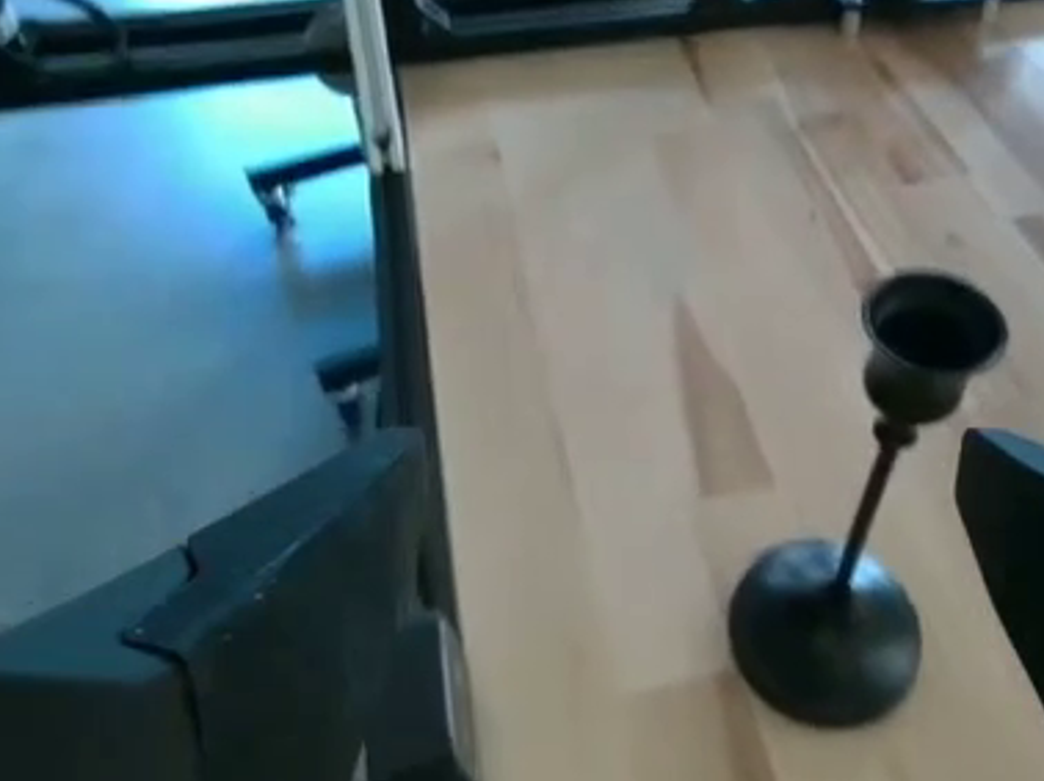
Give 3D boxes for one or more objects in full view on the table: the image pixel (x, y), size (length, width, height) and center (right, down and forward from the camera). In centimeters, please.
- black metal candlestick: [821, 633]; [6.3, 5.6, 17.0]; [9.9, 4.2, 25.5] cm

